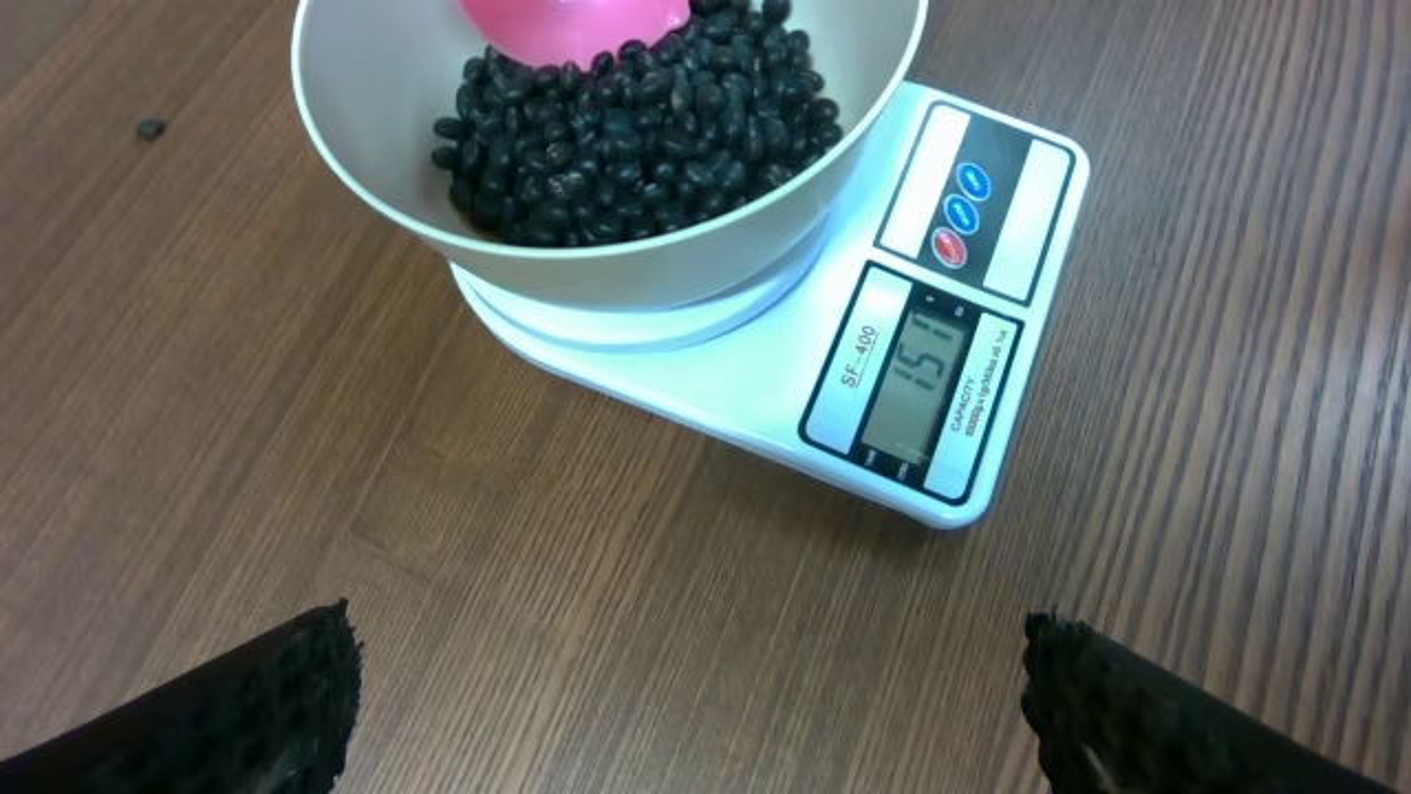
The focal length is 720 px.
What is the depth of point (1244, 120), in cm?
27.5
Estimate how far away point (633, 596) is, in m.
0.233
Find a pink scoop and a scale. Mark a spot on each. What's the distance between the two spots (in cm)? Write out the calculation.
Pink scoop: at (545, 31), depth: about 23.6 cm
Scale: at (849, 367), depth: about 23.0 cm
Offset across the image: about 14.9 cm
Depth offset = 23.6 - 23.0 = 0.6 cm
Straight-line distance = sqrt(offset across the image^2 + depth offset^2) = sqrt(14.9^2 + 0.6^2) = 14.9 cm
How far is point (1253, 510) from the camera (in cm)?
22.6
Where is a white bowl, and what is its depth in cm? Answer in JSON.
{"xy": [384, 51], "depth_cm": 21.8}
